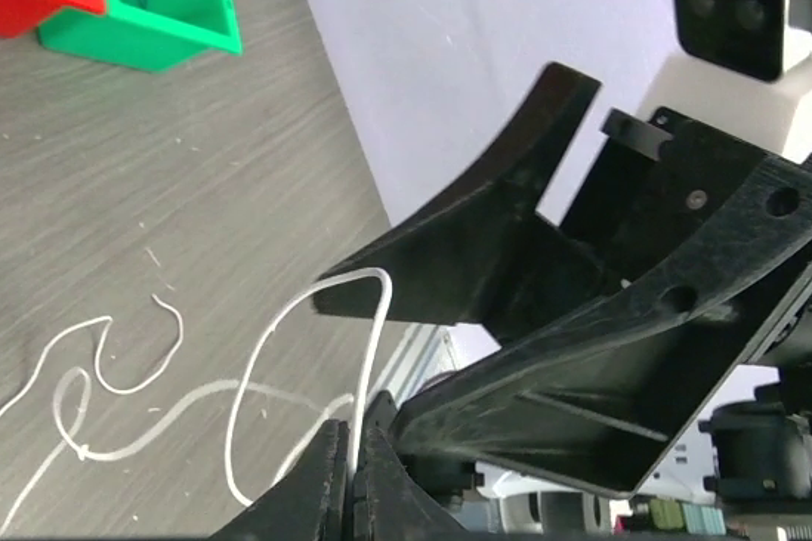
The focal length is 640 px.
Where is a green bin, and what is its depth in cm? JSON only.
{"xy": [160, 27], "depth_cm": 40.3}
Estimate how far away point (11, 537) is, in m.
0.369
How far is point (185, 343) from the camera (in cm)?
50.3
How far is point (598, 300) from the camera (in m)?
0.170
